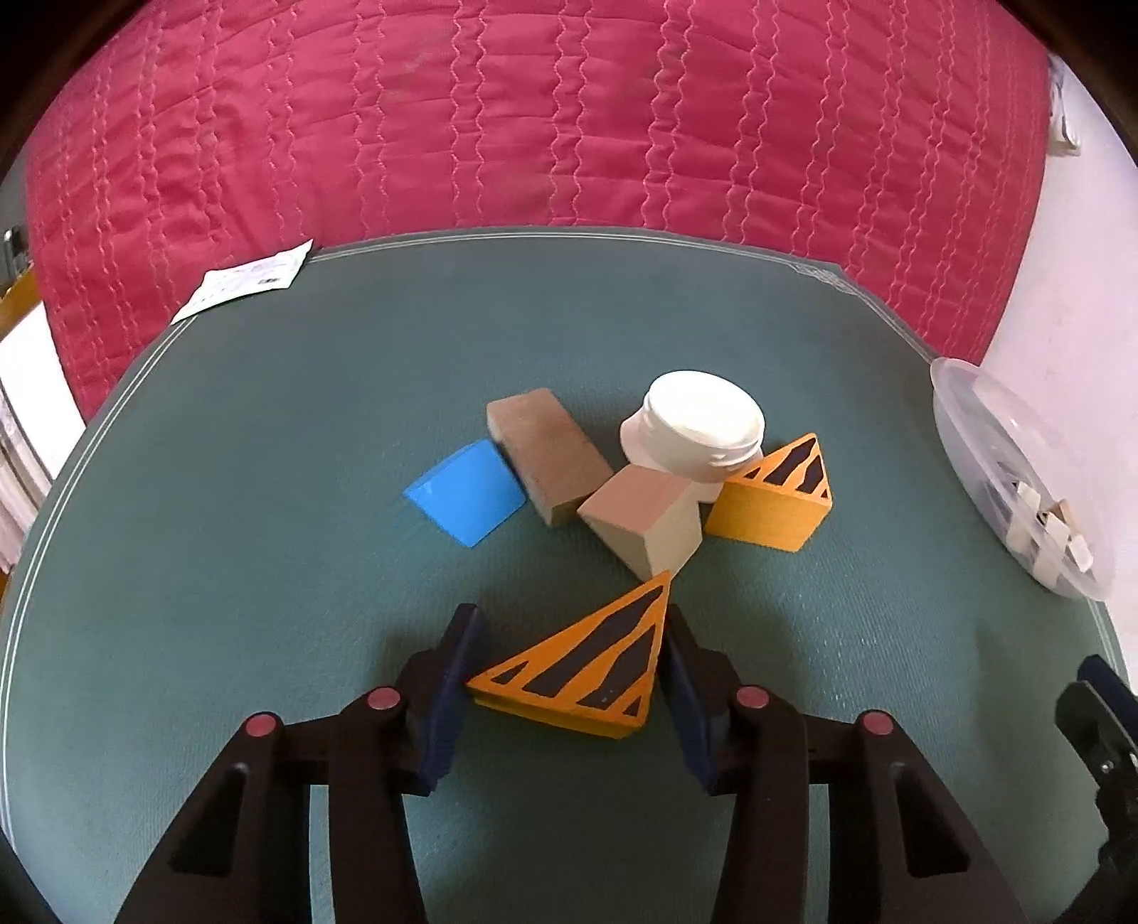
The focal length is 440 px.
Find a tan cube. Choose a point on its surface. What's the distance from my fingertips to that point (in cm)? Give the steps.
Where the fingertips would meet: at (571, 612), depth ≈ 13.1 cm
Tan cube: at (644, 522), depth ≈ 13.1 cm
Ahead = object depth - fingertip depth = 13.1 - 13.1 = 0.0 cm
Right of the fingertips ≈ 2.2 cm
Down from the fingertips ≈ -2.8 cm
Straight-line distance = sqrt(ahead^2 + right^2 + down^2) = sqrt(0.0^2 + 2.2^2 + (-2.8)^2) = 3.6 cm
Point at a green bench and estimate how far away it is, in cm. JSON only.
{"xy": [249, 497], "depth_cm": 15.3}
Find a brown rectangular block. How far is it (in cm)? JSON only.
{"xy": [548, 455], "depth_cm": 15.8}
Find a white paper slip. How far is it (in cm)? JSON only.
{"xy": [241, 281], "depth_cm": 30.0}
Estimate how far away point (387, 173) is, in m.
0.322
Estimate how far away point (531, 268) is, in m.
0.311
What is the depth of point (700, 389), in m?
0.177
